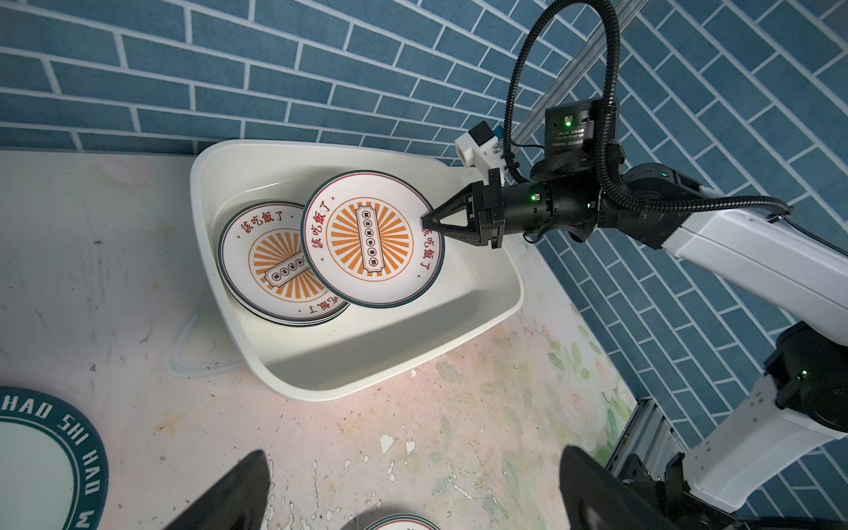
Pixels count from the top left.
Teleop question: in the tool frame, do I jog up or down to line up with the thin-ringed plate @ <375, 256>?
down
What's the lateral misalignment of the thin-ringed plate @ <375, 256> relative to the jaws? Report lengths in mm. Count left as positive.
42
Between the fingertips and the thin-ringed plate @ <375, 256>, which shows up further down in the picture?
The fingertips
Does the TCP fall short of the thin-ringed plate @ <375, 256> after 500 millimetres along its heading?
No
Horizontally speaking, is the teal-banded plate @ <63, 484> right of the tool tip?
No
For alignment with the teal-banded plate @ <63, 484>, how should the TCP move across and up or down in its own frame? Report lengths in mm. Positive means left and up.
278, -147
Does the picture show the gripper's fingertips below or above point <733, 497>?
Above
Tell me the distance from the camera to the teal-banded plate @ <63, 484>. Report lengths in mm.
236
